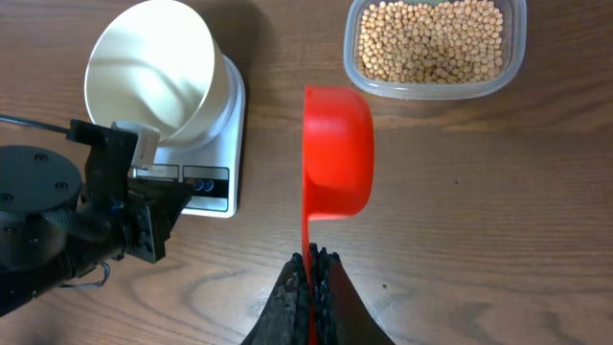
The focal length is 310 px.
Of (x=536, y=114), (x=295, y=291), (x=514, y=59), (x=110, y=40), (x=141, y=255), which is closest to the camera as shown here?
(x=295, y=291)

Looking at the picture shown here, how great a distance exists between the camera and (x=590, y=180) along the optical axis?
30.6 cm

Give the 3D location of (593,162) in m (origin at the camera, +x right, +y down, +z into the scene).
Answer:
(0.290, -0.008, 0.308)

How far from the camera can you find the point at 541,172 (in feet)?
1.042

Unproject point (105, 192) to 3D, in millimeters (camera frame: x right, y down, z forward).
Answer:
(-178, 19, 277)

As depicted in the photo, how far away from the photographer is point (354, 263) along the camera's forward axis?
0.355m

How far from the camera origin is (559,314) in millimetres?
300

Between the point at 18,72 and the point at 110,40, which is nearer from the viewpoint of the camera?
the point at 110,40

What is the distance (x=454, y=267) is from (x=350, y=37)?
0.263 metres

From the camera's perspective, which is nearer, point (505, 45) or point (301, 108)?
point (505, 45)

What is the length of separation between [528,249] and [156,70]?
479 millimetres

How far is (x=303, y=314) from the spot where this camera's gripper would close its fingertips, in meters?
0.029

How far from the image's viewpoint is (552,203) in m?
0.312

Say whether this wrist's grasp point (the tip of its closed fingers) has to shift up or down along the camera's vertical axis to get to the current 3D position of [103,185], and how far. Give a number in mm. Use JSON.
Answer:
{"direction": "up", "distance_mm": 22}

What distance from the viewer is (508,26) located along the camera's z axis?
287 millimetres

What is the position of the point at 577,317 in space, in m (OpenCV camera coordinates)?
(0.263, 0.141, 0.296)

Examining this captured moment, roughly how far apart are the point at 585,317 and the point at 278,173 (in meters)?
0.344

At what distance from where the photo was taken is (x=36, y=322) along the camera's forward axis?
1.514 feet

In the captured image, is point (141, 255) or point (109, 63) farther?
point (109, 63)

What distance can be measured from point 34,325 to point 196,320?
0.278 metres

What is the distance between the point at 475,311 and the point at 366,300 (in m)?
0.111

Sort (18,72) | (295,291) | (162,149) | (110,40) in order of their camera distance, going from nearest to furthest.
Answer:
(295,291), (110,40), (162,149), (18,72)

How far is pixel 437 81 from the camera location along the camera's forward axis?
11.61 inches

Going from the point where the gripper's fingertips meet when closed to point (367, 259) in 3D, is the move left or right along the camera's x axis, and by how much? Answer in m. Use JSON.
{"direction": "right", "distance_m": 0.073}

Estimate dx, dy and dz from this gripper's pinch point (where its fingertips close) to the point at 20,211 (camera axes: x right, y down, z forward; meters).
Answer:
(-0.162, -0.012, 0.081)

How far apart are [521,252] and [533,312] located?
0.059 m

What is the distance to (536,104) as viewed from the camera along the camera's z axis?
0.326 meters
